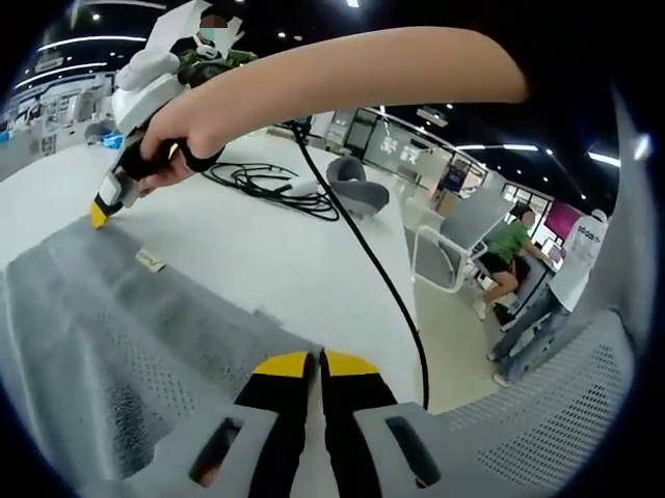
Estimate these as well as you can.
Q: Could you work out the distance between the small label at column 151, row 260 and the white table at column 290, row 260? I need it in cm.
A: about 15.2 centimetres
Q: Could you work out the distance between the surface at column 476, row 349 and the surface at column 456, row 128? I need it in cm.
A: about 567.8 centimetres
Q: Could you work out the distance between the surface at column 453, row 361 and the surface at column 392, row 333? I need it in cm.
A: about 155.1 centimetres
Q: Could you work out the distance between the surface at column 469, row 181 and the surface at column 175, row 157? I need it in cm.
A: about 656.9 centimetres
Q: What's the depth to the white table at column 290, row 260? I need it in cm.
A: about 24.6 centimetres
Q: For this photo, is the surface at column 294, row 357 or the small label at column 151, row 260 closer to the camera?
A: the surface at column 294, row 357
